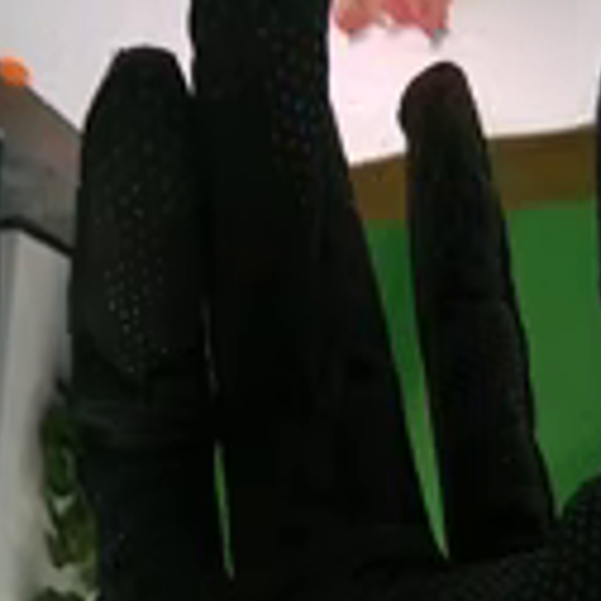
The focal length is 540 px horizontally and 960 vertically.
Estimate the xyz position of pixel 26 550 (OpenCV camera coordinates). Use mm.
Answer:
(-1202, 619, 2532)

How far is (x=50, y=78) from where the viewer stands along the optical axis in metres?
0.235

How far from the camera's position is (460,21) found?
192mm

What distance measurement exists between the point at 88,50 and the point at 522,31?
0.169m

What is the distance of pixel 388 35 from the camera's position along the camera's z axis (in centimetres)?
20.2

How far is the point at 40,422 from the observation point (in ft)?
8.505

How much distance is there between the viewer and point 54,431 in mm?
2673

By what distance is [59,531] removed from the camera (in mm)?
2611

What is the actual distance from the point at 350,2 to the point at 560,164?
163 millimetres

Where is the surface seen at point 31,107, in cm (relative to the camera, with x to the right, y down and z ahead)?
(-12.0, -4.9, 25.1)

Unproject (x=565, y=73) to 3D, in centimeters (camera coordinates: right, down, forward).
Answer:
(10.9, -5.2, 20.9)

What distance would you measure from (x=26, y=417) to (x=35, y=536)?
1.021ft

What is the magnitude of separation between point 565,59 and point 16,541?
107.21 inches

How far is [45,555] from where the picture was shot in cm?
261.9

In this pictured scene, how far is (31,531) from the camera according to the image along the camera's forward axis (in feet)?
8.361

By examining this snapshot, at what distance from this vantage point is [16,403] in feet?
8.145
